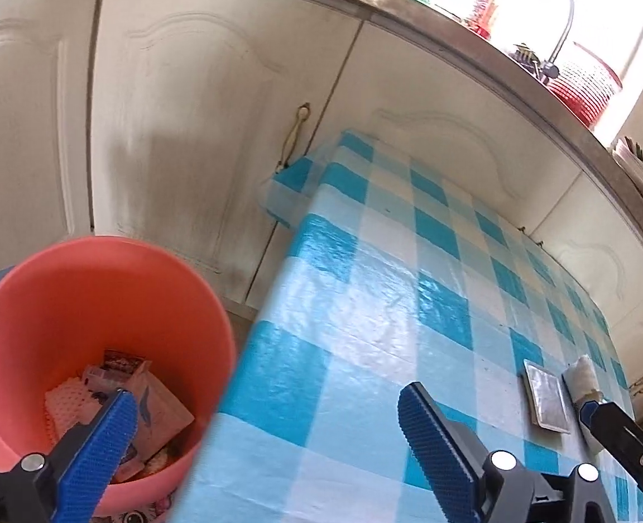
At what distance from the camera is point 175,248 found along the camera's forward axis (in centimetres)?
68.6

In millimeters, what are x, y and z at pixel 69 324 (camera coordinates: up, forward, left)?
(-61, 281, 260)

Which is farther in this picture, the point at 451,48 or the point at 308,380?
the point at 451,48

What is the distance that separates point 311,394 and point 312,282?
7.4 centimetres

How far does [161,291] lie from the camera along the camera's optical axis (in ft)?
0.953

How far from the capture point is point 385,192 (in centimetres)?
35.3

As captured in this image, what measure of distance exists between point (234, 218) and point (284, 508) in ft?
1.812

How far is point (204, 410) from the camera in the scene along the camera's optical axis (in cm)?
29.3

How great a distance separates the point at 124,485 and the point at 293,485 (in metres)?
0.108

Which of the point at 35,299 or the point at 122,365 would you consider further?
the point at 122,365

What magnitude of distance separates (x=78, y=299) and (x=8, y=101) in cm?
33.8

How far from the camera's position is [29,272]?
0.668 ft

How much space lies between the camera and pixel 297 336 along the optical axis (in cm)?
17.6

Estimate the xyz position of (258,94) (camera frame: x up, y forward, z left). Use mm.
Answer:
(249, 460, 85)

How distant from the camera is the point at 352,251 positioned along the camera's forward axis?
0.250m

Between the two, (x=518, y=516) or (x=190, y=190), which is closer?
(x=518, y=516)

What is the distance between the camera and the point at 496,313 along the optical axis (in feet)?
0.947
